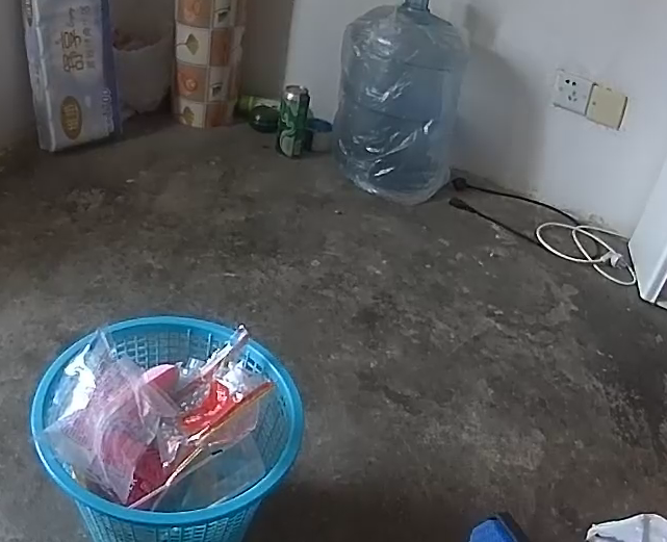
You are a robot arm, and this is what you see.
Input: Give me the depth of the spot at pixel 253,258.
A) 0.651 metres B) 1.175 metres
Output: B
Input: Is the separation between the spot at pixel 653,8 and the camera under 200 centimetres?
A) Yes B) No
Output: A
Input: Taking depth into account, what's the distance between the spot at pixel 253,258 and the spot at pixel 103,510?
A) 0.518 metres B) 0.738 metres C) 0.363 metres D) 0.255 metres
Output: B
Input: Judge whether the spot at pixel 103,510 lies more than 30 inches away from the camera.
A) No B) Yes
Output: A
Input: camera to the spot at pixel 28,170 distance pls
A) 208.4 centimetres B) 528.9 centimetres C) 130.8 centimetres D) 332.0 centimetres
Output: C
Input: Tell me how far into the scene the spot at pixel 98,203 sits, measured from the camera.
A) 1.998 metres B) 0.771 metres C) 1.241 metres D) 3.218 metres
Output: C
